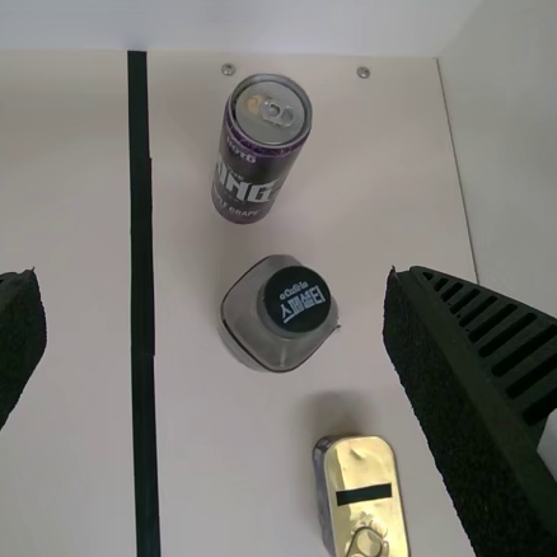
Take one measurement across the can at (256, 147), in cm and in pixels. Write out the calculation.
Real size ~ 5.3 cm
Opposite edges: (221, 130), (291, 165)
Size in the image = sqrt((291 - 221)**2 + (165 - 130)**2) = 78 px
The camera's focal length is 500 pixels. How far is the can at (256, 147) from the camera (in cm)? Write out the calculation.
Depth = focal length * real size / size in the image = 500 * 5.3 / 78 = 34.0 cm
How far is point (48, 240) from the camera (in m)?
0.429
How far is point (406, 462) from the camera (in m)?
0.420
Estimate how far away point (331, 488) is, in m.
0.367
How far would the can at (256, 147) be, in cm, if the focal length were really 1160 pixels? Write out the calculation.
Depth = focal length * real size / size in the image = 1160 * 5.3 / 78 = 78.8 cm
